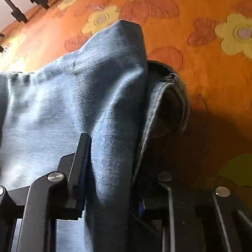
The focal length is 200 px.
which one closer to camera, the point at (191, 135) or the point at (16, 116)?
point at (191, 135)
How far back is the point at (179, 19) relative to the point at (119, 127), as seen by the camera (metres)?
0.104
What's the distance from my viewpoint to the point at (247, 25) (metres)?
0.157
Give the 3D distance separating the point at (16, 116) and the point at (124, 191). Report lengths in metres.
0.148
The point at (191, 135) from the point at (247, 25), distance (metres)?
0.131
